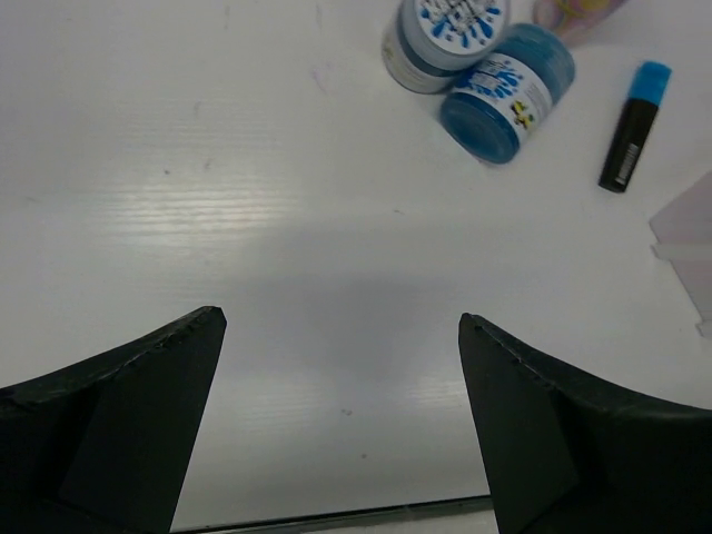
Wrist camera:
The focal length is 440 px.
> how far forward must the claw go to be level with the blue-capped marker near (651, 80)
Close to 26 centimeters.
> sideways move needed to align with the blue-capped marker near (651, 80)?
Should be 24 centimeters right.
